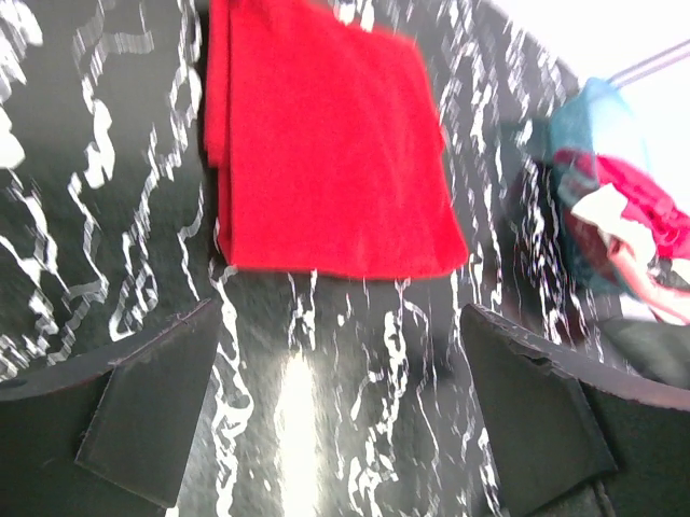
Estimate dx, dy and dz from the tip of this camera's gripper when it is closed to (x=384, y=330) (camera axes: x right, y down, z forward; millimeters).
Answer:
(36, 42, 230)

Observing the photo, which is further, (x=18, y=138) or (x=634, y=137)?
(x=634, y=137)

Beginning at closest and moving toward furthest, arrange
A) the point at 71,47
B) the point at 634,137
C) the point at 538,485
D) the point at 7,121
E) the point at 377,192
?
the point at 538,485, the point at 7,121, the point at 71,47, the point at 377,192, the point at 634,137

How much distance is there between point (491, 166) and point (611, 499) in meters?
0.530

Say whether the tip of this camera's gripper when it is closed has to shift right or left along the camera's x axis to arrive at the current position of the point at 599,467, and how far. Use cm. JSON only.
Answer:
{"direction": "right", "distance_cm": 4.5}

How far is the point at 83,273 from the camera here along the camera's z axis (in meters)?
0.242

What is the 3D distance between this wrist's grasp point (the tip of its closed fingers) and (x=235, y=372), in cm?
16.5

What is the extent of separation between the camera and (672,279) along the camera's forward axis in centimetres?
55.4

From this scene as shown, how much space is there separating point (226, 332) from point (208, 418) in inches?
2.22

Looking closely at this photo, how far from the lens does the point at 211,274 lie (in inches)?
11.41

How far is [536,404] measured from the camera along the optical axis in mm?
94

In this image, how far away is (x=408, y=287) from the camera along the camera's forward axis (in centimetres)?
40.9

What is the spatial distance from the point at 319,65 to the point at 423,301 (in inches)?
9.29

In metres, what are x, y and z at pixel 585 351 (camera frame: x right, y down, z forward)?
(0.357, 0.133, 0.622)

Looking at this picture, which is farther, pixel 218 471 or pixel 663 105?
pixel 663 105

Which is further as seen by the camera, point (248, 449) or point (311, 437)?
point (311, 437)

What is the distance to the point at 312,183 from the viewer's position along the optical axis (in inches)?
12.73

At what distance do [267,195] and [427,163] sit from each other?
186mm

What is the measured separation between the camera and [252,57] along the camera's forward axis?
0.315 m

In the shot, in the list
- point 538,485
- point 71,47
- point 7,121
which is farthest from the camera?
point 71,47

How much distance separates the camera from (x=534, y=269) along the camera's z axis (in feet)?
1.870

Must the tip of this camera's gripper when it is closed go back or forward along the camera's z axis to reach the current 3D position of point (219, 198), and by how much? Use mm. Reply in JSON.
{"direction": "forward", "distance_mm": 146}

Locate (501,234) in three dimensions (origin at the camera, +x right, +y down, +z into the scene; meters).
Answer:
(0.198, -0.036, 0.536)

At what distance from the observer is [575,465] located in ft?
0.258

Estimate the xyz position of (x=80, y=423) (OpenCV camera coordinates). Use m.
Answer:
(-0.046, 0.028, 0.071)

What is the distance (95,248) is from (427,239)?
0.874 ft

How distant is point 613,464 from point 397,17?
526mm
